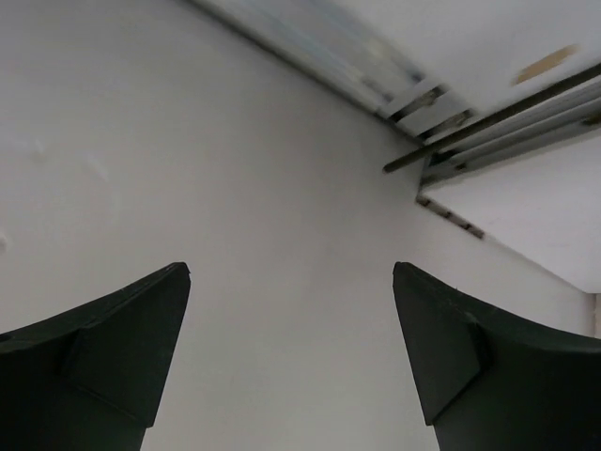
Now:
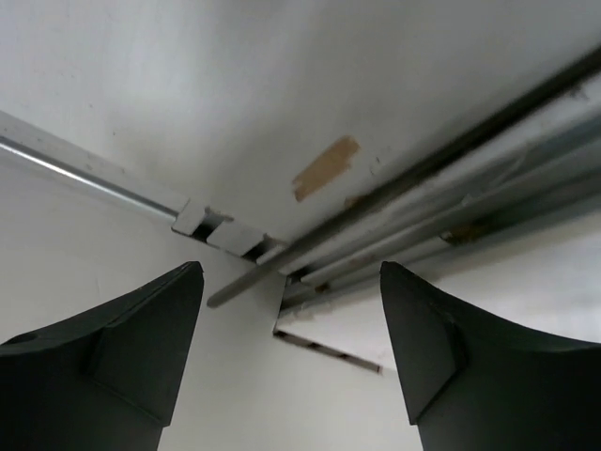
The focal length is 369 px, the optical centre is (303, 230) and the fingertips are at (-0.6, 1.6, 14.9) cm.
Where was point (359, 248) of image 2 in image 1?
[512, 130]
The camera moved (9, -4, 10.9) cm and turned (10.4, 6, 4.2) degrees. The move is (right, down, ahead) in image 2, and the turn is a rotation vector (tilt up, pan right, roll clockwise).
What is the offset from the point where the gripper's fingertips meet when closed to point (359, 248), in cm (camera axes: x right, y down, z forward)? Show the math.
Match in image 1: (512, 130)
Lens distortion: small
Corrected for the turn = (512, 130) rotated by (-10.4, -6, -4.2) degrees = (453, 190)
Parallax in x = 453 - 359 = 94 px
Pixels from centre = 453 - 303 = 150 px
Depth = (focal length * move right - pixels from centre * move ahead) / parallax = (369 * 9 - 150 * 10.9) / 94 = (3321 - 1635) / 94 = 1686 / 94 = 17.9 cm
Right of the camera = (x - centre x) * depth / focal length = (359 - 303) * 17.9 / 369 = 2.7 cm
Down from the camera = (y - centre y) * depth / focal length = (248 - 230) * 17.9 / 369 = 0.9 cm
From the fingertips = (right, down, depth) - fingertips = (2.7, 0.9, 17.9) - (-0.6, 1.6, 14.9) = (3.3, -0.7, 3.0) cm
Between the fingers? no
